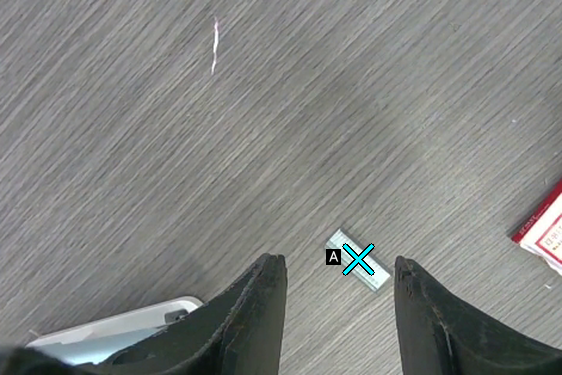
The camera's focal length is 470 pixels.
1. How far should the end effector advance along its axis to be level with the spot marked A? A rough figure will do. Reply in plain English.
Projected onto the approach axis, the distance from the fingertips to the spot marked A comes to 5 cm.
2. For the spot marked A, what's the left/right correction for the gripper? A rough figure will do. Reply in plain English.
The side-to-side move that centers the gripper on the spot marked A is 1 cm right.
